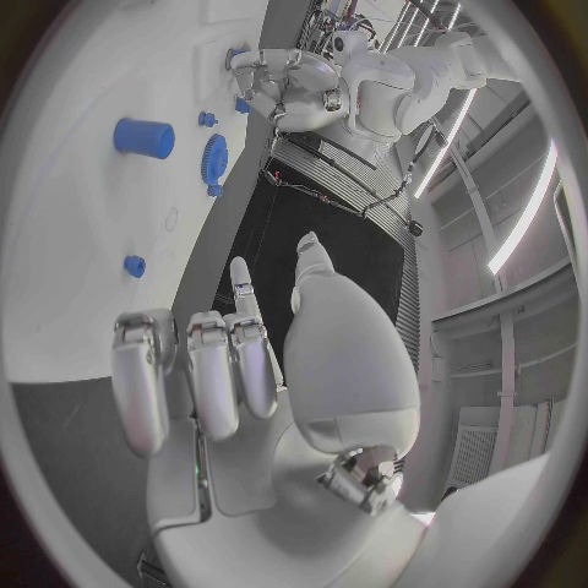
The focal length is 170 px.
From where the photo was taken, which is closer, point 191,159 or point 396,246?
point 191,159

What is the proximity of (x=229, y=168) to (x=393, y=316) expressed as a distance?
4.541 feet

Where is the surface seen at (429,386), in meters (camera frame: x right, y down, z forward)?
(1.597, 0.836, 1.360)

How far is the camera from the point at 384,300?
1.163 meters

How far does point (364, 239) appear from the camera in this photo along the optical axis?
1128 millimetres

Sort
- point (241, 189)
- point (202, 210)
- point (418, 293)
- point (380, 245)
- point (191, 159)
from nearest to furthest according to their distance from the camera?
1. point (191, 159)
2. point (202, 210)
3. point (241, 189)
4. point (380, 245)
5. point (418, 293)

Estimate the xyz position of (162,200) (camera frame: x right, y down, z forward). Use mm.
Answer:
(-126, -76, 126)

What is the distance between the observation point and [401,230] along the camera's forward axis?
58.62 inches

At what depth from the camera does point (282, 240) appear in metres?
0.953

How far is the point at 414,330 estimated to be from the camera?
1397 mm

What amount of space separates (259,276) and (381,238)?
0.992 meters

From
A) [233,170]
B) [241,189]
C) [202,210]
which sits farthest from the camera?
[241,189]

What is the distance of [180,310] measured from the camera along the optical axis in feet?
0.858

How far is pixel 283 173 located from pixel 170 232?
0.970m

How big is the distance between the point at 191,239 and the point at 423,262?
2.344m

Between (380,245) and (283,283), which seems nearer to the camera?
(283,283)

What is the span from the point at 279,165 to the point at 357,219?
63.0cm

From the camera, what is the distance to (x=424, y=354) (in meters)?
1.407

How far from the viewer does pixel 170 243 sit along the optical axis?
169 mm

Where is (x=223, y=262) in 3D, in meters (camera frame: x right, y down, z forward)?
(-0.215, -0.084, 0.515)

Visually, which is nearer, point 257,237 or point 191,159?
point 191,159

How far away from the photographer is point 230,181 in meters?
0.331

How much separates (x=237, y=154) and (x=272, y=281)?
25.91 inches
